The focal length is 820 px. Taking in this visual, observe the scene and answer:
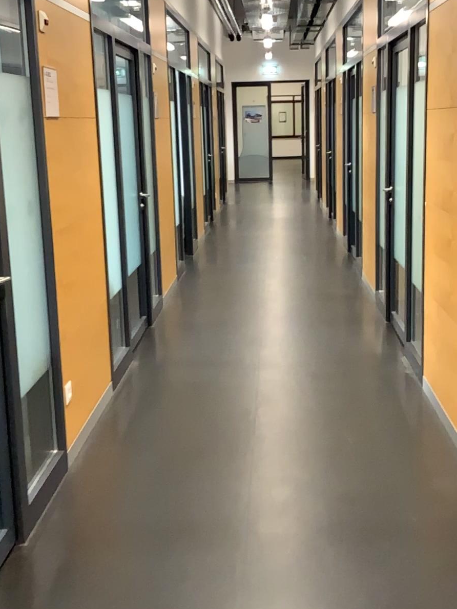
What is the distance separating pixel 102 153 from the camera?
14.8ft

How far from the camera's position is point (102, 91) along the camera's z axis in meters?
4.54

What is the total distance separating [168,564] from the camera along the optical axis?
2.94m

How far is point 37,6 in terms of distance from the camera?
337cm

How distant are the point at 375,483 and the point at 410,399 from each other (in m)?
1.08

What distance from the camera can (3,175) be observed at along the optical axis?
3.12 m

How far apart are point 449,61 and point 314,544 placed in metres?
2.25

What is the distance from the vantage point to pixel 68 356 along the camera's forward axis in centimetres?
410

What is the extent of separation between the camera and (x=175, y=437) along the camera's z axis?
4.08 m

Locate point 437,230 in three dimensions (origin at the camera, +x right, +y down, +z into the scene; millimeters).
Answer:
(1065, -380, 4125)

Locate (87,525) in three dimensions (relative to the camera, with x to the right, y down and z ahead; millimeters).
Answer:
(-544, 855, 3242)

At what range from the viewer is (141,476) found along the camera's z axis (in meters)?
3.67

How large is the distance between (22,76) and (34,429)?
1493 mm

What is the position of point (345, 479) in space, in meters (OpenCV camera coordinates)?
(0.50, 0.75, 3.54)

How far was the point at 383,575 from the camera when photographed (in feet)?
9.22
